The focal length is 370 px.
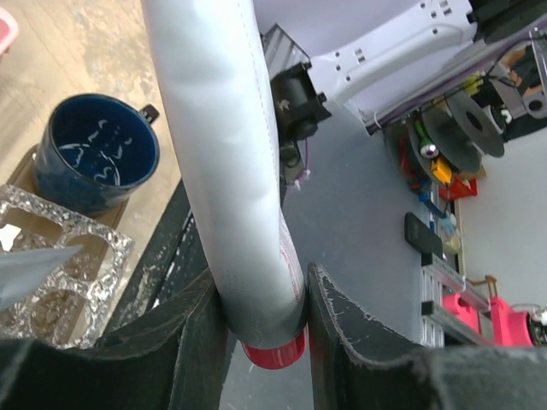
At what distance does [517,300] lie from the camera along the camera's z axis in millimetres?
2141

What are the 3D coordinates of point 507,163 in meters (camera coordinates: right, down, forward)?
(1.742, -0.308, 2.660)

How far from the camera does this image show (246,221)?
0.09 metres

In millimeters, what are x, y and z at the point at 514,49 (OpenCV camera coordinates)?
(410, -266, 607)

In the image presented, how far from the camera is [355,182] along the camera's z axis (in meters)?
0.73

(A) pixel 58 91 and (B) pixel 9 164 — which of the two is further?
(A) pixel 58 91

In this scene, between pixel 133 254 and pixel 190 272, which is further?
pixel 190 272

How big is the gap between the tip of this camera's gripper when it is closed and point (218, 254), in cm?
5.7

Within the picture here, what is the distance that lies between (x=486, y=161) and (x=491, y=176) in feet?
0.52

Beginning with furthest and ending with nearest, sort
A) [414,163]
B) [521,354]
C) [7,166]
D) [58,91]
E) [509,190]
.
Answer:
[509,190]
[414,163]
[58,91]
[7,166]
[521,354]

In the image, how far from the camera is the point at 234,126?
0.234 ft

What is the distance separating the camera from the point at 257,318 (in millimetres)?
113

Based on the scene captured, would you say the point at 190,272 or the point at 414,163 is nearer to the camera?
the point at 190,272

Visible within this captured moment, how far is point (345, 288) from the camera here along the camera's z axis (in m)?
0.60

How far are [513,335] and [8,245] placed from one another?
37.86 inches

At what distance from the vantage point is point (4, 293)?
209 millimetres

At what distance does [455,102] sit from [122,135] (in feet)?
2.32

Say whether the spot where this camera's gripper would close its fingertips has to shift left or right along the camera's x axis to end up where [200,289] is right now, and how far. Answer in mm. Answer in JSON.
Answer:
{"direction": "left", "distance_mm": 20}

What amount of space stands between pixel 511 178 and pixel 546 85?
2.41 m

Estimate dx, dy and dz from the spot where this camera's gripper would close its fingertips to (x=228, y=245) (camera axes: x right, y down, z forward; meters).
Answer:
(-0.010, -0.015, -0.057)

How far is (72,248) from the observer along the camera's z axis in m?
0.19

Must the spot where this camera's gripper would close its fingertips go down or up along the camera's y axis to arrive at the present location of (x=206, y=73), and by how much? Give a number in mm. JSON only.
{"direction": "up", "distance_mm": 48}

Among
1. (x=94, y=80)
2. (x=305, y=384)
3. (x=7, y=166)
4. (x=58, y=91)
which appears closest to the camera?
(x=7, y=166)

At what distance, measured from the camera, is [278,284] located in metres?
0.10

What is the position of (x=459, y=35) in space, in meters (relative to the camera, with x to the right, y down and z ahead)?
(0.211, -0.192, 0.407)

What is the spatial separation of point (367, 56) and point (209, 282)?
0.41 m

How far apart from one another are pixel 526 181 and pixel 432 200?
212.3 centimetres
